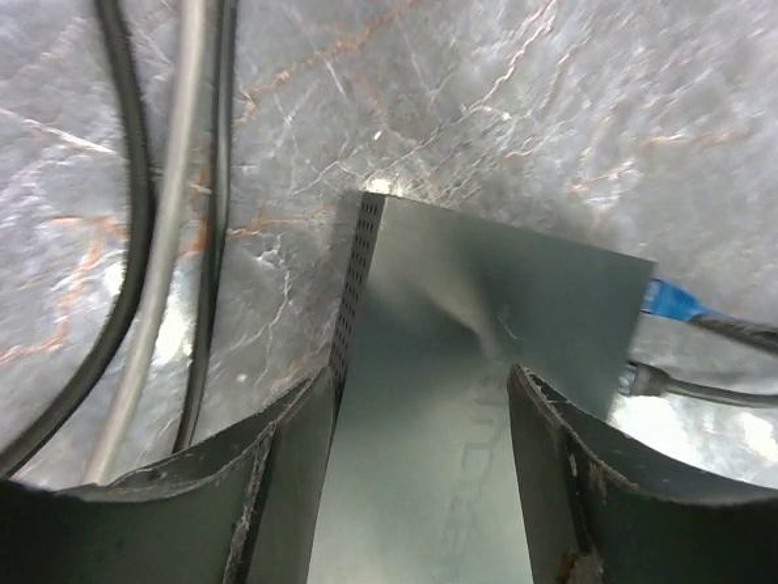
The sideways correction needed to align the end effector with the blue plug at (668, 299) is 92 mm right.
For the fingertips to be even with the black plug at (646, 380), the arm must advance 26 mm.
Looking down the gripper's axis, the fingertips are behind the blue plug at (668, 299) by 45 mm.
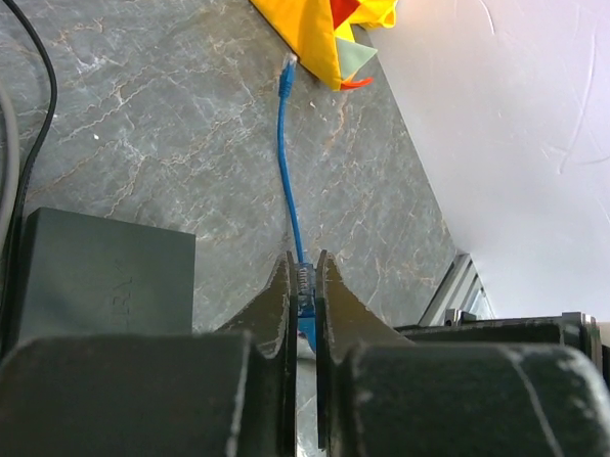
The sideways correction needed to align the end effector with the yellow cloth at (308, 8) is 3 mm left.
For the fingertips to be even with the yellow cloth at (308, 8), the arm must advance 350 mm.
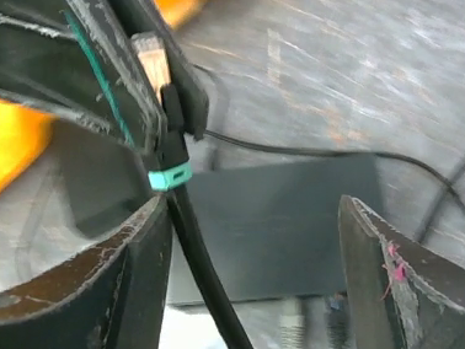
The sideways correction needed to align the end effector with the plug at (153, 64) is 28 mm left.
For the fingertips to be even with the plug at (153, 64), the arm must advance 21 mm.
